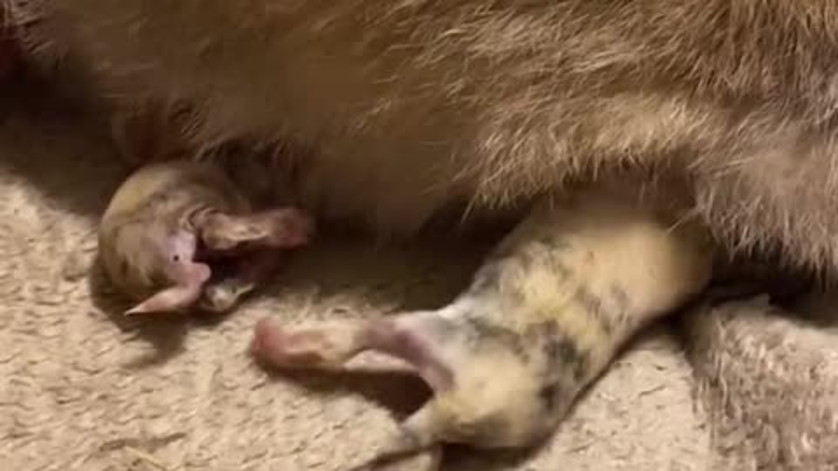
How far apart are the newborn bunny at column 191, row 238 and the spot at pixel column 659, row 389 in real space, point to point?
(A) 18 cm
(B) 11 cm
B

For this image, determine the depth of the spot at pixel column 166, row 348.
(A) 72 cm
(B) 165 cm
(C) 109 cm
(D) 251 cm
A

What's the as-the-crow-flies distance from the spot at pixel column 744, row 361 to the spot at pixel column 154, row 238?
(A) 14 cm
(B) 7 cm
A

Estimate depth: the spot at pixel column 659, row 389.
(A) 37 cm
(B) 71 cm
B

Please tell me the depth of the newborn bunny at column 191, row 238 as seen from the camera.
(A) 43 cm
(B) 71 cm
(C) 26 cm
B

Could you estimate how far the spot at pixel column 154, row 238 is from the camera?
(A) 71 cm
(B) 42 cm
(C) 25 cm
A

